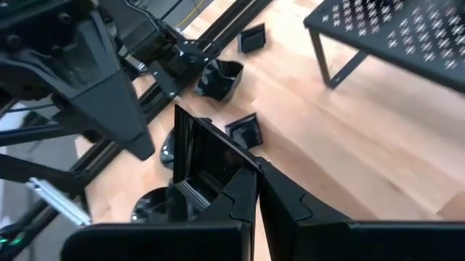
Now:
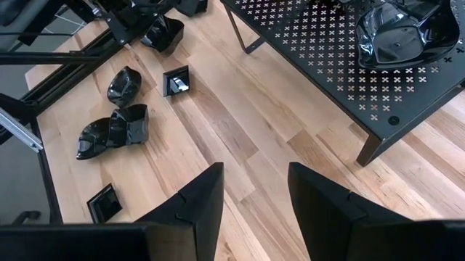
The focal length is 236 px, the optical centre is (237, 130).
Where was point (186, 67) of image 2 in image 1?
[253, 114]
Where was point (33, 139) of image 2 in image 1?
[82, 216]
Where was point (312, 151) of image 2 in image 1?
out of view
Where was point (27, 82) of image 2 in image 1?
[77, 149]
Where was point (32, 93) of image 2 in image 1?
[80, 162]
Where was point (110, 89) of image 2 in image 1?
[164, 151]
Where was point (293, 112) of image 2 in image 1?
[431, 163]
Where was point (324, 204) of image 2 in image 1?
on the gripper
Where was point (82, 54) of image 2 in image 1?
hidden
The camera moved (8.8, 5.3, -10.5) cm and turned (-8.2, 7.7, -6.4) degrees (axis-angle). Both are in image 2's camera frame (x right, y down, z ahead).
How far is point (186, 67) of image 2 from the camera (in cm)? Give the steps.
Match in image 1: (253, 114)
Lens distortion: small
With the camera's turn undone = (253, 114) rotated by (8.2, -7.7, 6.4) degrees = (225, 80)
Shift in x = 225 - 186 = 39 px
Pixels from centre = 225 - 237 = -12 px
Depth = (focal length * move right - pixels from centre * move ahead) / shift = (236 * 8.8 - (-12) * (-10.5)) / 39 = (2076.8 - 126) / 39 = 1950.8 / 39 = 50.0 cm
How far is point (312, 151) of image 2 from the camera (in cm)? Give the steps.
Match in image 1: out of view, so can't triangulate
Depth ~ 38.4 cm
